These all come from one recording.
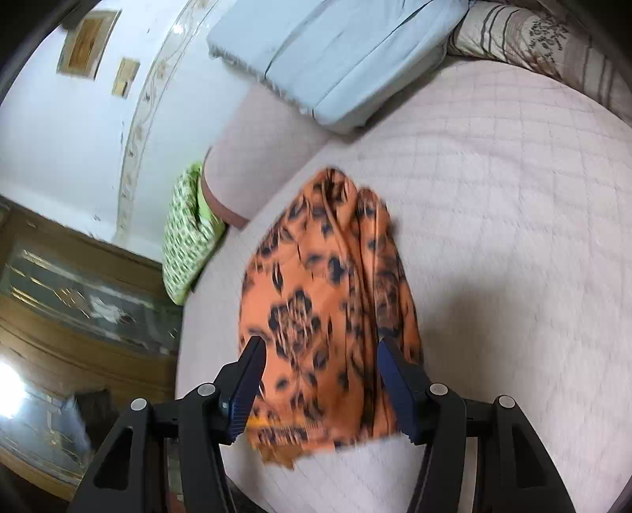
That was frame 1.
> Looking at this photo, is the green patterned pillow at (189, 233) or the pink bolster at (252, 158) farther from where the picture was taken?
the green patterned pillow
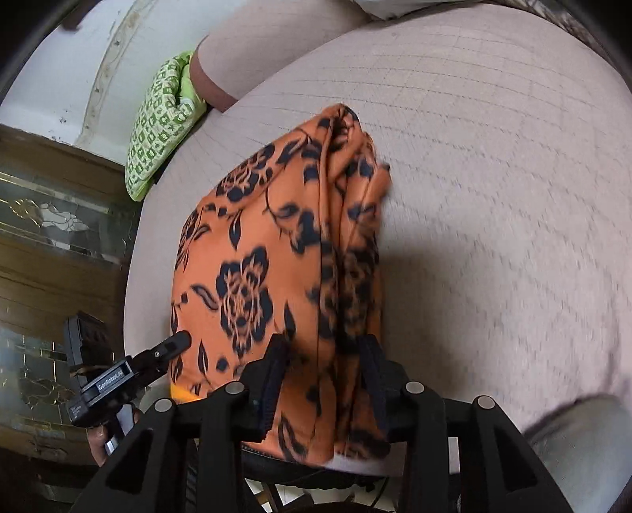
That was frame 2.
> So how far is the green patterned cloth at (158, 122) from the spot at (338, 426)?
812 mm
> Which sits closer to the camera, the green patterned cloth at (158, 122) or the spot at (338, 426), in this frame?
the spot at (338, 426)
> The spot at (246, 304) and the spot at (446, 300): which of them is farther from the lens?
the spot at (246, 304)
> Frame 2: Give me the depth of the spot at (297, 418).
118 mm
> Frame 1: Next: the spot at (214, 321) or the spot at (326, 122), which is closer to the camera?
the spot at (326, 122)
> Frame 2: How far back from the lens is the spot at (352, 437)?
121 mm
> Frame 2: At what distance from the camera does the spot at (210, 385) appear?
174 mm
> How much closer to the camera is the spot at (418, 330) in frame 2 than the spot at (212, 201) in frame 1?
518 mm
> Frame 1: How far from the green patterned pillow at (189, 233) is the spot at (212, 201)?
128 mm
